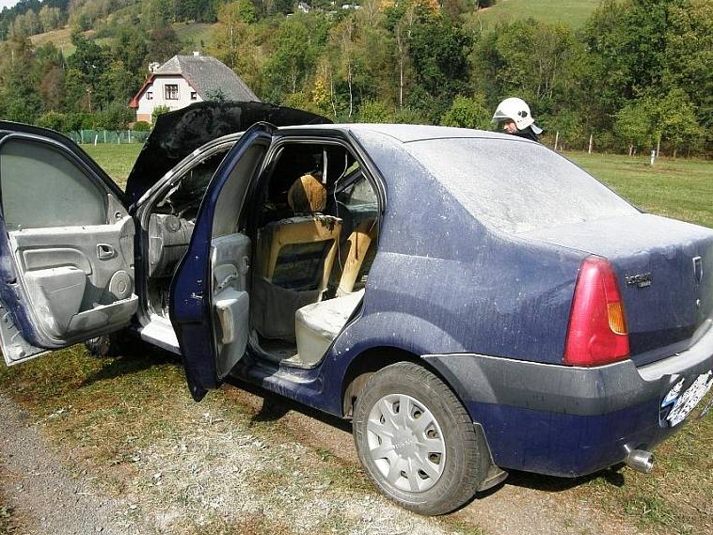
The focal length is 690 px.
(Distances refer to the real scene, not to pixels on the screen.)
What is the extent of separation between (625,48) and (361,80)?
2580 cm

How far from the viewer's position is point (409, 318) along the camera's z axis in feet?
9.73

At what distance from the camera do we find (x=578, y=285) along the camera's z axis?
258 cm

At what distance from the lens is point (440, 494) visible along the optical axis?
117 inches

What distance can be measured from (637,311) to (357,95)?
67.7m

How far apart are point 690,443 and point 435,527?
171 centimetres

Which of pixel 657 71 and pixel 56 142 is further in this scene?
pixel 657 71

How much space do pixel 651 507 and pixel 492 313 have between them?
1.33 m

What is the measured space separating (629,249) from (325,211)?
8.50 feet

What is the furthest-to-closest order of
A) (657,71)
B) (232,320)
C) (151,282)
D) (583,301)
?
(657,71), (151,282), (232,320), (583,301)

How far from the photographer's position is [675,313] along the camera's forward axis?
2.90m

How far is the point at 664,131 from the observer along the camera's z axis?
3788 centimetres

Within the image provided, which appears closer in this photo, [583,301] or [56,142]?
[583,301]

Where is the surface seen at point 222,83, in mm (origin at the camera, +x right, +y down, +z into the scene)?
(-14118, -19417, 72295)

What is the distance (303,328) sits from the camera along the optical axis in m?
3.83

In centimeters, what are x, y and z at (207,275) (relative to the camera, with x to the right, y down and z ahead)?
(-76, 4, 352)

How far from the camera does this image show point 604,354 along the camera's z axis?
2.60 metres

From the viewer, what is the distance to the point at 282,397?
4360 mm

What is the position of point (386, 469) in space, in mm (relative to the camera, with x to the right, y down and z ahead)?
(137, 935, 3184)

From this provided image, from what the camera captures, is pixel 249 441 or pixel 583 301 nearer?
pixel 583 301

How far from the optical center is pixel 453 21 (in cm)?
7028

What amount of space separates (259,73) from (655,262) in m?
79.6

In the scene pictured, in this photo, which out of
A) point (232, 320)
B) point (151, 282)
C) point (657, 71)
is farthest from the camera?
point (657, 71)
